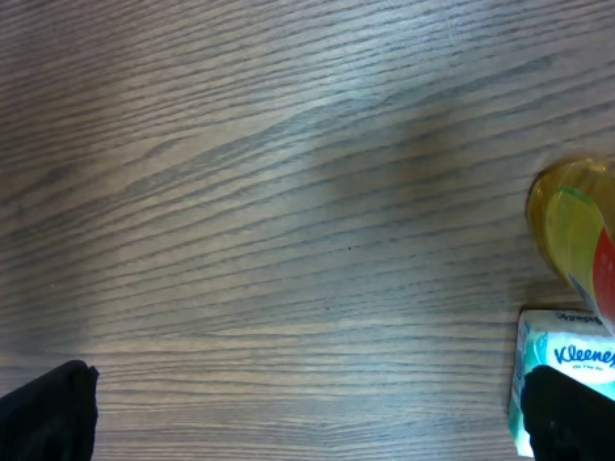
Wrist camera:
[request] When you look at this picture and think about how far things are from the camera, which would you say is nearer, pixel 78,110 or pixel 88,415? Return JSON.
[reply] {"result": "pixel 88,415"}
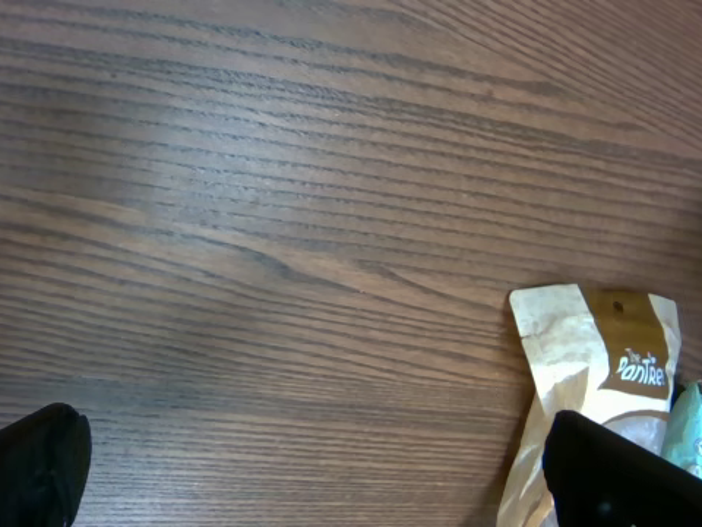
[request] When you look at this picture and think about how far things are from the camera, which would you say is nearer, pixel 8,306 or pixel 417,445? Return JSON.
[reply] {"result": "pixel 8,306"}
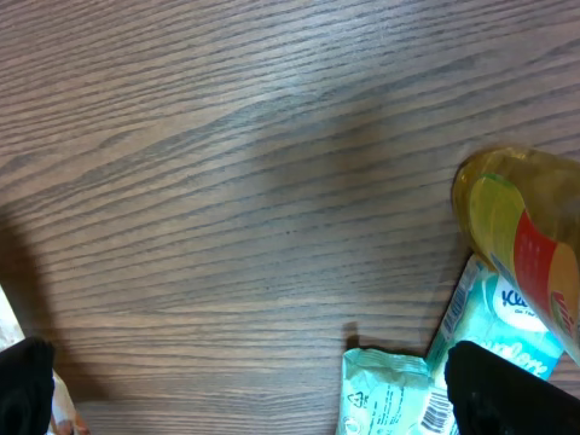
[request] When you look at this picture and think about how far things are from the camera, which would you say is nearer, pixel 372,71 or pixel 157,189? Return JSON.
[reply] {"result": "pixel 372,71"}
